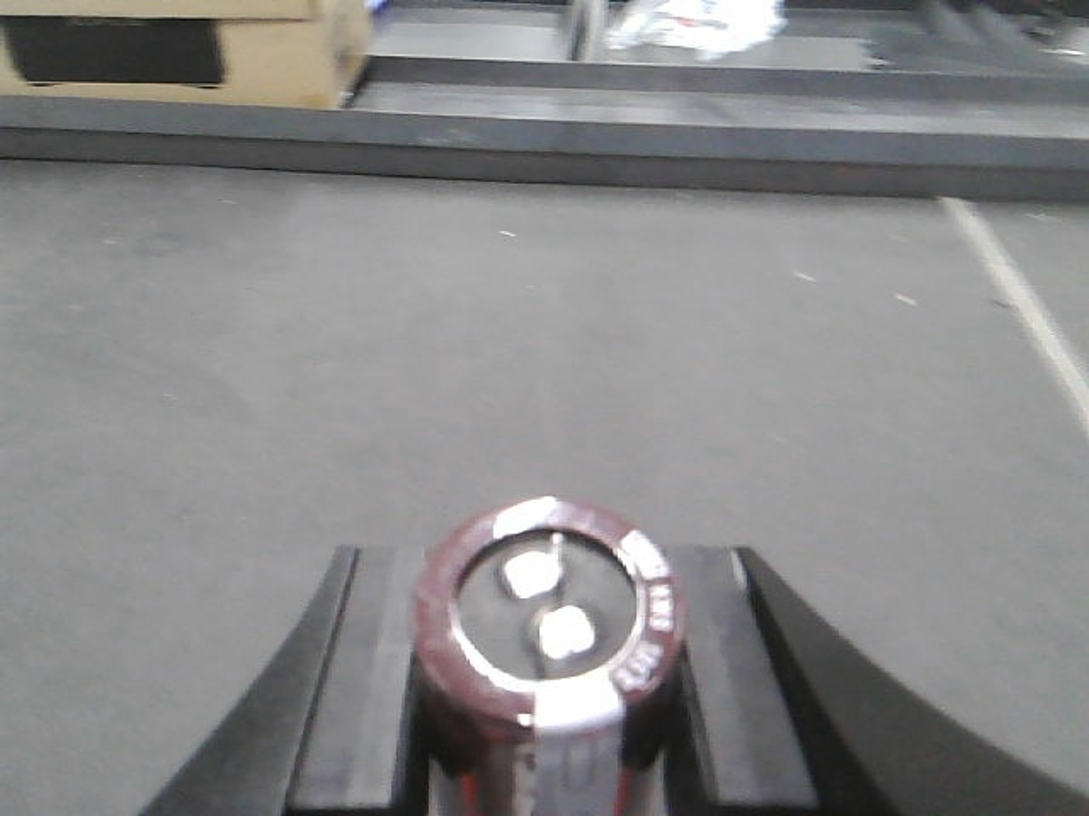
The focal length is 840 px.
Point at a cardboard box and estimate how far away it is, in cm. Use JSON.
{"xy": [235, 51], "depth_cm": 92.4}
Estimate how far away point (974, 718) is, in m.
0.48
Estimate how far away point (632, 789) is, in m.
0.09
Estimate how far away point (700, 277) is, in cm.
82.5
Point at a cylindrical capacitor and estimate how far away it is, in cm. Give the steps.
Pixel: (550, 612)
Edges: (417, 656), (678, 656)
Size in pixels = 678 − 417 = 261 px
Real size ≈ 2.7 cm
Depth = focal length × real size / size in pixels = 840 × 2.7 / 261 = 8.7 cm
